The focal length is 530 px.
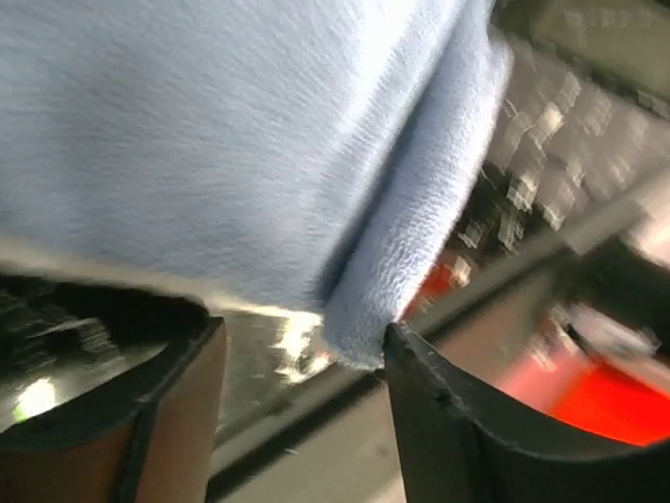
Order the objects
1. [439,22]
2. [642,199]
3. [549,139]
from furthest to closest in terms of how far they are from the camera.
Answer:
[642,199], [549,139], [439,22]

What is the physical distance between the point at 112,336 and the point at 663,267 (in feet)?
1.48

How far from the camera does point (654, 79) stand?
5.53 inches

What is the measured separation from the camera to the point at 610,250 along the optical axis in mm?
457

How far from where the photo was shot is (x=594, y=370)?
75.7cm

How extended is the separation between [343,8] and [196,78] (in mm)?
36

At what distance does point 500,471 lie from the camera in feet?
0.20

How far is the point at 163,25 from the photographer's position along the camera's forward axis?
3.25 inches

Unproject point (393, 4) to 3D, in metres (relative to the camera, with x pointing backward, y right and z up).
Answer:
(-0.119, 0.013, 0.055)

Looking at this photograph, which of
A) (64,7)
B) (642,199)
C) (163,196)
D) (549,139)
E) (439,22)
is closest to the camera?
(64,7)

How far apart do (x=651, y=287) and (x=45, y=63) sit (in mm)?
463

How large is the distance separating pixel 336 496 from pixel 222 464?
0.385ft

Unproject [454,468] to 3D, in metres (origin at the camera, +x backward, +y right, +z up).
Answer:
(-0.080, 0.018, -0.033)

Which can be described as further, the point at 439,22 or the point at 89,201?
the point at 439,22

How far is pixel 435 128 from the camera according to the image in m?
0.15

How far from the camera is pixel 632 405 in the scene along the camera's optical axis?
2.375ft

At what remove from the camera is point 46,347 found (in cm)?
11.4

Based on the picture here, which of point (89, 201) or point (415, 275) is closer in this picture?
point (89, 201)

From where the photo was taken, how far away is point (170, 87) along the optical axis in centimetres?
8.8

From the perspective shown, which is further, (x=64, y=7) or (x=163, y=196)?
(x=163, y=196)

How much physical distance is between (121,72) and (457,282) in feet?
0.71

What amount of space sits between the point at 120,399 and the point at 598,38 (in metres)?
0.14

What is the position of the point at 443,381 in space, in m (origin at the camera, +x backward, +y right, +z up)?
(-0.097, 0.020, -0.024)
